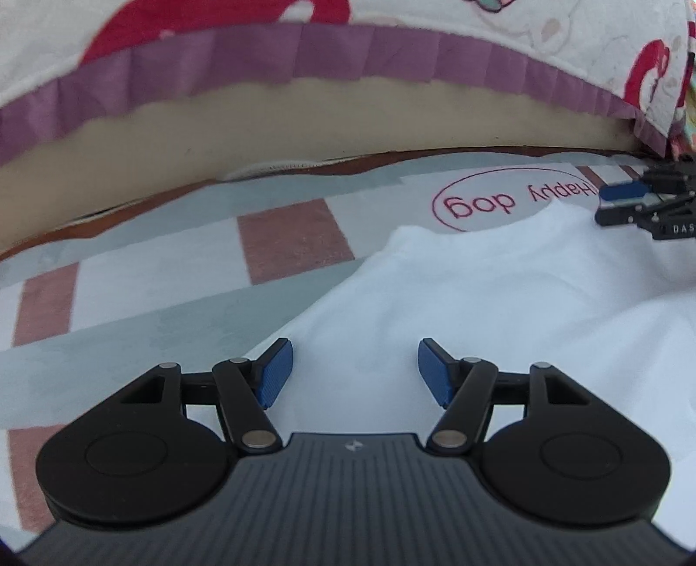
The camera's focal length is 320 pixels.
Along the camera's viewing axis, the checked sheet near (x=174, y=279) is 18 cm out.
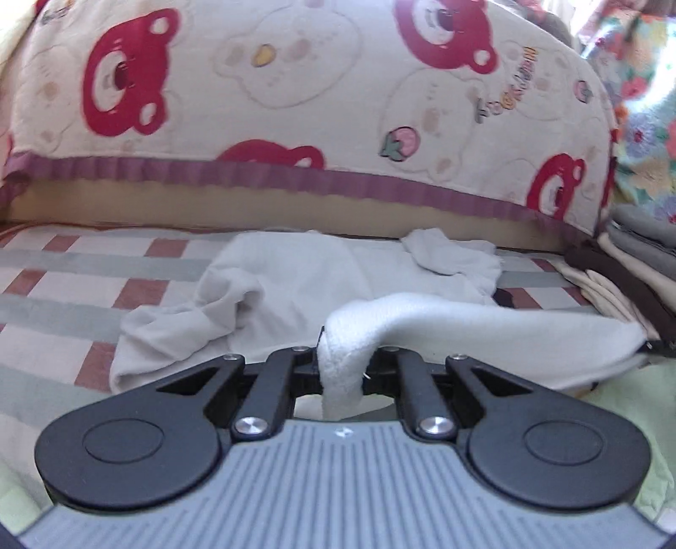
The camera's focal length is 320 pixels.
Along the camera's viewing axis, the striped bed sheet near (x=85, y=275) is 35 cm out.
